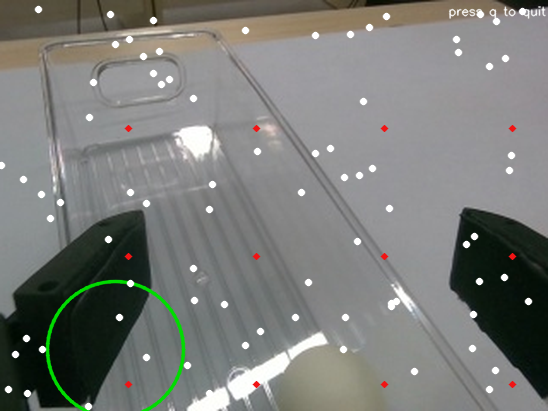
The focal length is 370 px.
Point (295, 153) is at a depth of sixteen centimetres.
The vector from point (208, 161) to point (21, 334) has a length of twenty centimetres.
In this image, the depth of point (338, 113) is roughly thirty-one centimetres.
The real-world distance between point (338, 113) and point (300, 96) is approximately four centimetres.
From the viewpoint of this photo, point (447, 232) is twenty-four centimetres away.
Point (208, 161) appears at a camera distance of twenty-five centimetres.
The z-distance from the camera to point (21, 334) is six centimetres.
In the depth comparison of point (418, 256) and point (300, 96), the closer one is point (418, 256).
